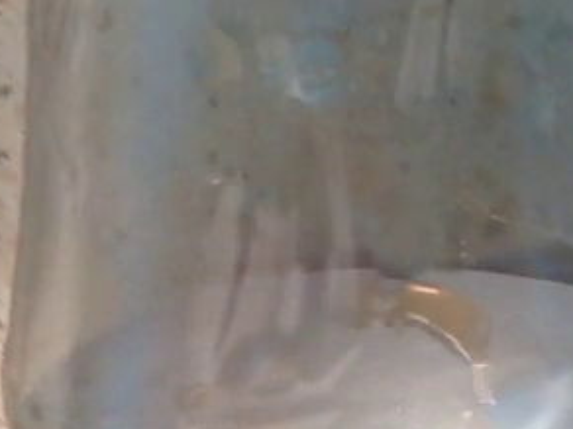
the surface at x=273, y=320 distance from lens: 100mm
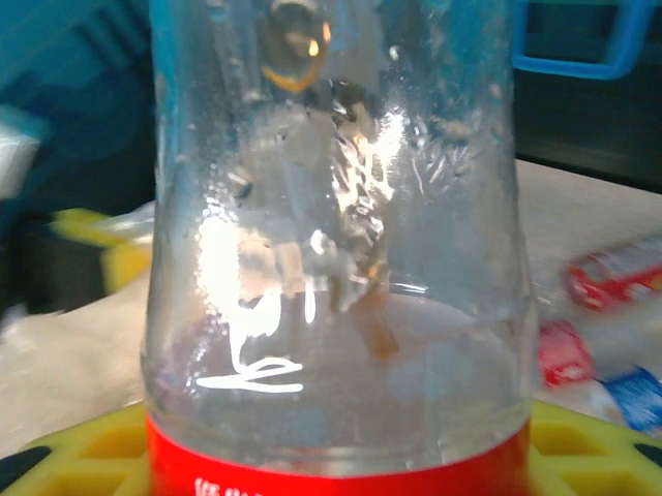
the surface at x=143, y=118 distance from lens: 741mm
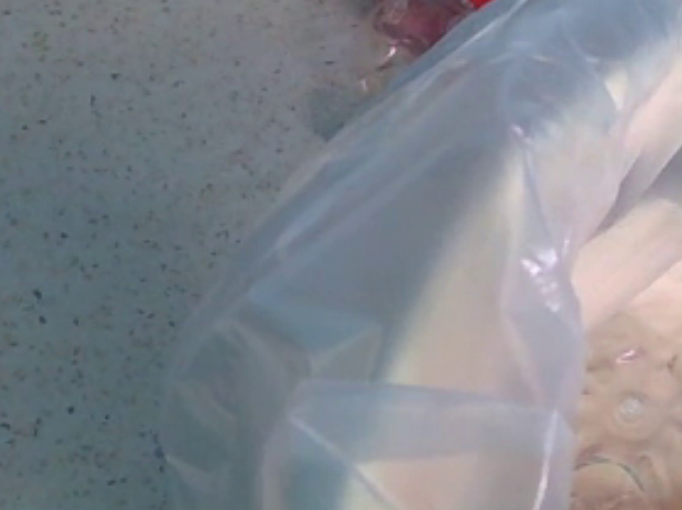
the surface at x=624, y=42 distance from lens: 106mm
